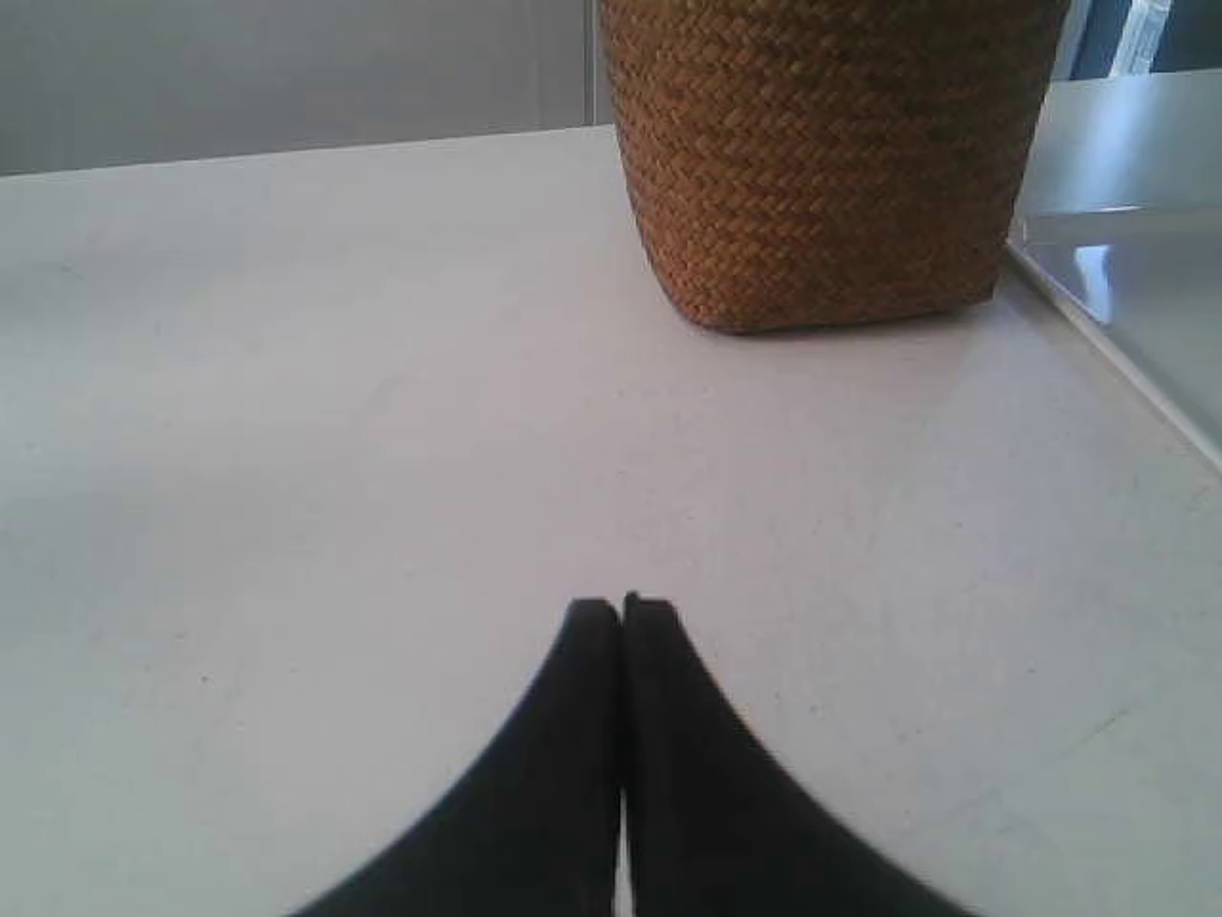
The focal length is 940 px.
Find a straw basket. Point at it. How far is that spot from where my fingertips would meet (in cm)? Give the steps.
Where the fingertips would meet: pixel (620, 666), depth ~ 12.0 cm
Straw basket: pixel (821, 155), depth ~ 39.6 cm
Forward = object depth - fingertip depth = 39.6 - 12.0 = 27.6 cm
Right of the fingertips ~ 8.8 cm
Down from the fingertips ~ -14.1 cm
Straight-line distance = sqrt(forward**2 + right**2 + down**2) = sqrt(27.6**2 + 8.8**2 + (-14.1)**2) = 32.2 cm
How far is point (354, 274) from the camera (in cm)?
54.1
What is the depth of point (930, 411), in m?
0.42
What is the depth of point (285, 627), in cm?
31.5
